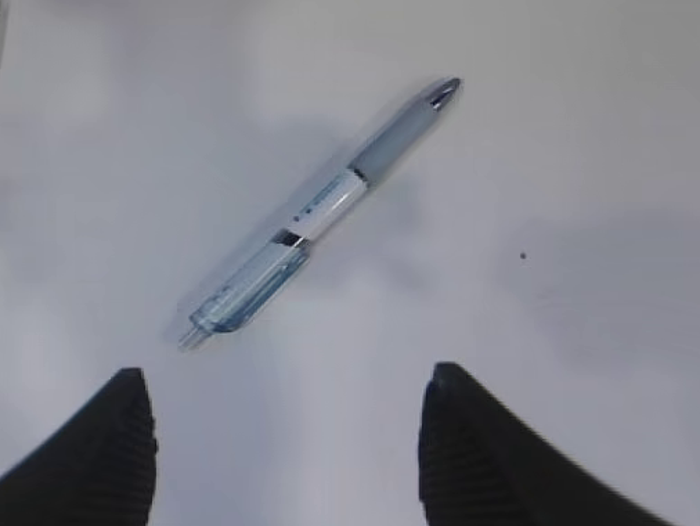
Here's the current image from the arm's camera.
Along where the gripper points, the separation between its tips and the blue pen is 134 millimeters.
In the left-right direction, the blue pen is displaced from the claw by 15 millimeters to the right.
